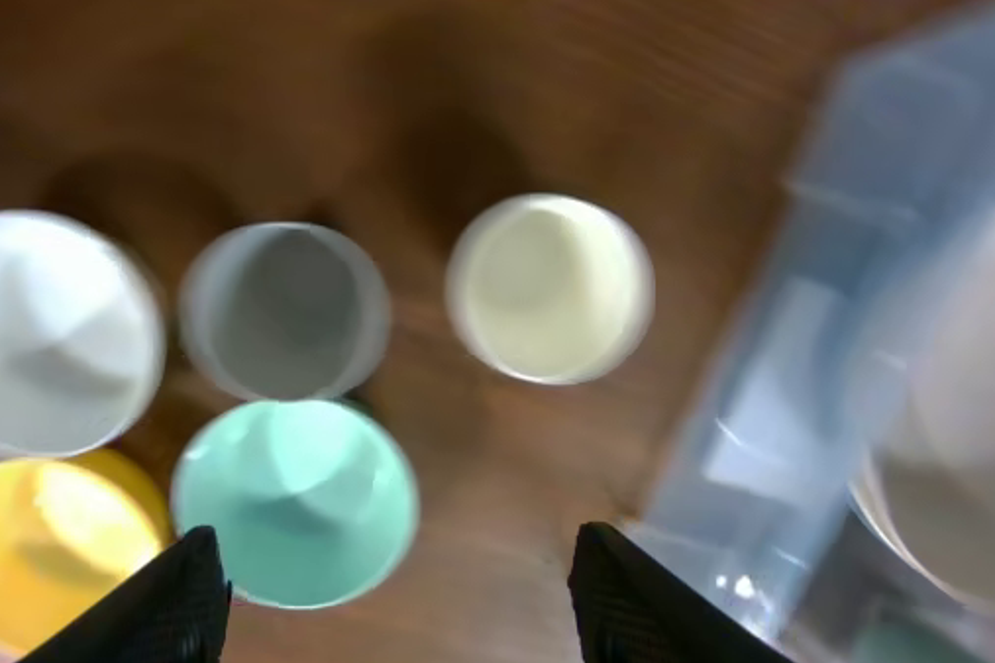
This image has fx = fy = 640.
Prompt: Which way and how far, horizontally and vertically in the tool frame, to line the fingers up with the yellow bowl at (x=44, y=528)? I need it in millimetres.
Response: You'd move 213 mm to the left and 194 mm down.

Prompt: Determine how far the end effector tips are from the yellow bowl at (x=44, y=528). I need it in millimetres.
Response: 358 mm away.

